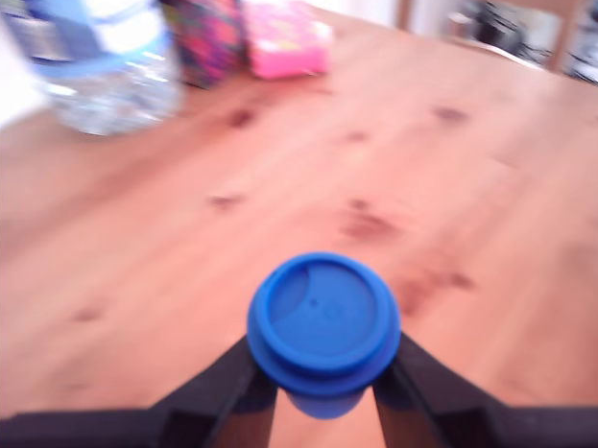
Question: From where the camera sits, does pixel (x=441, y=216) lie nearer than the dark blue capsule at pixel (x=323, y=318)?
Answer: no

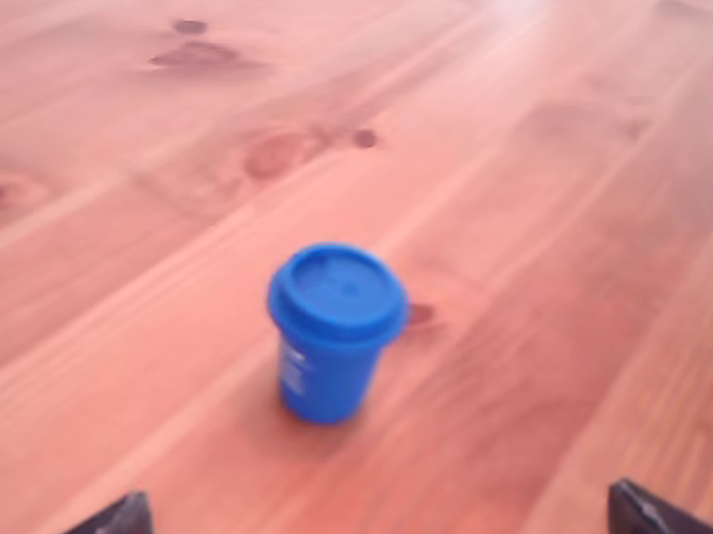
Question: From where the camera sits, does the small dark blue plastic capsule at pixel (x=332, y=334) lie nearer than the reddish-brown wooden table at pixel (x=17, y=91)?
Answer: yes

